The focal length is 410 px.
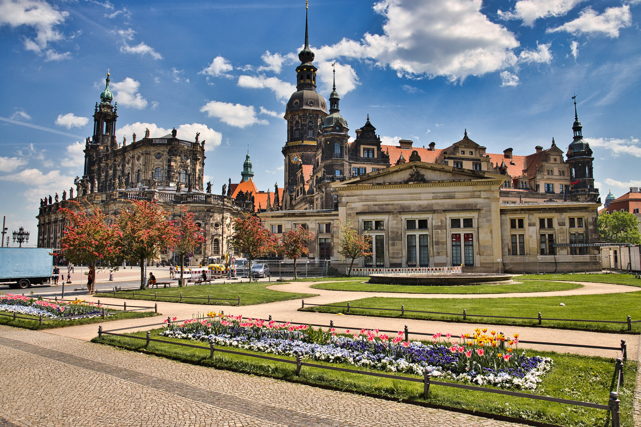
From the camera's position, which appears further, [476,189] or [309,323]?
[476,189]

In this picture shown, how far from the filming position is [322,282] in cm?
3516

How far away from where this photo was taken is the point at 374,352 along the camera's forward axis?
1001 centimetres

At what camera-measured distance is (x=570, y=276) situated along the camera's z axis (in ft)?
120

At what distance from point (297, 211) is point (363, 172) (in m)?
18.4

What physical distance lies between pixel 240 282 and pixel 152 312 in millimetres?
19320

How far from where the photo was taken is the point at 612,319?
542 inches

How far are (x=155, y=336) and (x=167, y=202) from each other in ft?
214

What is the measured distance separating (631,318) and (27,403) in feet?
58.4

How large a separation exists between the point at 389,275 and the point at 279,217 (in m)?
29.6

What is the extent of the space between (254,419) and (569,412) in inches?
202

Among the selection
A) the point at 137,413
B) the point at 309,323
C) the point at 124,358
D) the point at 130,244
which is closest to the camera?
the point at 137,413

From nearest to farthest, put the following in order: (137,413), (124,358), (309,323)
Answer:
(137,413) < (124,358) < (309,323)

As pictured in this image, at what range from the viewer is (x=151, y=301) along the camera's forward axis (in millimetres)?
22750

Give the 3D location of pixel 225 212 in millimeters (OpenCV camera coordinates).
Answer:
(-18059, -113, 77438)

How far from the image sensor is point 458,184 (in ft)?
150

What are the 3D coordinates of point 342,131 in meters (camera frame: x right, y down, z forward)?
(3.67, -13.86, 68.44)

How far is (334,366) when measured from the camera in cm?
951

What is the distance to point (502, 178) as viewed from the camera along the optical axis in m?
44.3

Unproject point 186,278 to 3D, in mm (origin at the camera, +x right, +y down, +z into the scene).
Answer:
(-13058, 6394, 39594)

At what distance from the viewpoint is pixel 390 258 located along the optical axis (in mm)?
46375

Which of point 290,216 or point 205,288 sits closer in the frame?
point 205,288

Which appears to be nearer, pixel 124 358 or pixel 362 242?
pixel 124 358
